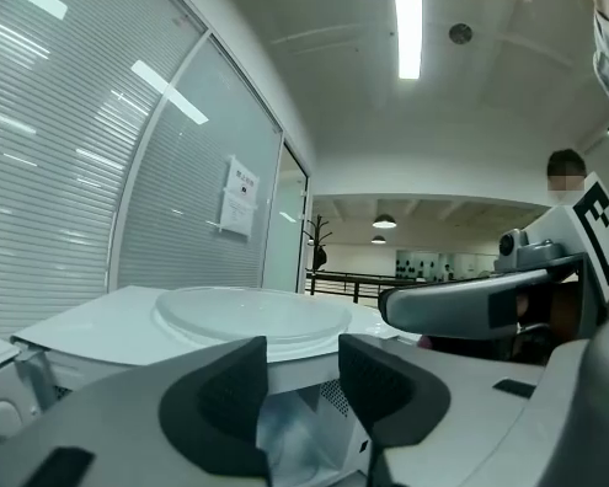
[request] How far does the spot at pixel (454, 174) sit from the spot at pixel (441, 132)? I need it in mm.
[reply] 678 mm.
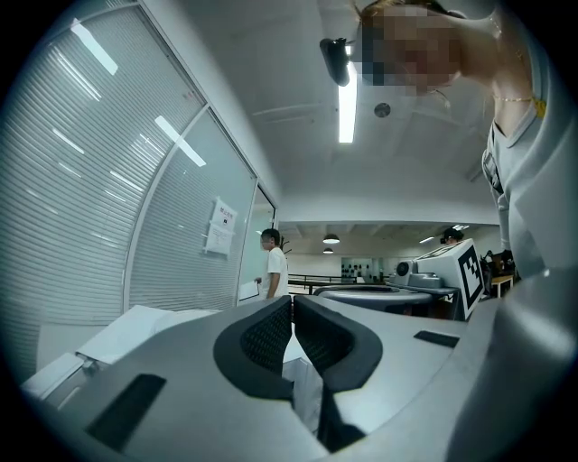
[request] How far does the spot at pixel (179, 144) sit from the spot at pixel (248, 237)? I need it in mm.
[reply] 1196 mm.
